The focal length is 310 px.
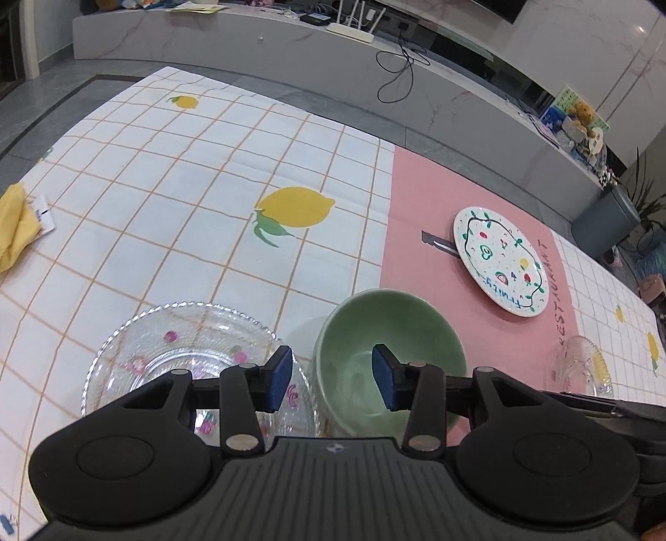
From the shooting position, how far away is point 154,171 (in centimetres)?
24.7

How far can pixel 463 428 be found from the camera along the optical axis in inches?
8.03

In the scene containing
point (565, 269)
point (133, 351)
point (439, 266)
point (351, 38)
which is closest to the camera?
point (133, 351)

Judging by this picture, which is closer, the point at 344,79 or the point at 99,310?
the point at 99,310

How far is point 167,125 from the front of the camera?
0.28 meters

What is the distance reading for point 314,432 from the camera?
0.17 metres

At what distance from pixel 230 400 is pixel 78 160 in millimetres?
325

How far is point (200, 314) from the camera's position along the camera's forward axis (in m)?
0.19

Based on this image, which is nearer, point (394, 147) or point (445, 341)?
point (445, 341)

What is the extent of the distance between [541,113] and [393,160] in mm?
1498

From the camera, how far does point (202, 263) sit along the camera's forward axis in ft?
0.71

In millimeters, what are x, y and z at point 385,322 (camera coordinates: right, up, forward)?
(32, -28, 191)

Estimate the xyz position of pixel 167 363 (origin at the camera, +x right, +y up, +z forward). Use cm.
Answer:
(-10.4, -5.3, 17.1)

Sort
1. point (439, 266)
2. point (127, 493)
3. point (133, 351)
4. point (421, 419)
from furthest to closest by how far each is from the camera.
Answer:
point (439, 266)
point (133, 351)
point (421, 419)
point (127, 493)

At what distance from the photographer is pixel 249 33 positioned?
96.6 centimetres

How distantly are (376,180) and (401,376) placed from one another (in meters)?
0.26

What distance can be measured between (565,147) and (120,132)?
67.77 inches

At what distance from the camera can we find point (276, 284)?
0.23m

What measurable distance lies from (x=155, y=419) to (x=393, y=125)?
4.531 feet

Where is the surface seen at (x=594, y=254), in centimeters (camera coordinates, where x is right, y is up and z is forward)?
(139.4, 12.8, 122.0)

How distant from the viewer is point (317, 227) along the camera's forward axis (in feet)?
0.87

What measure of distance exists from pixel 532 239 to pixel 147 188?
1.538 feet
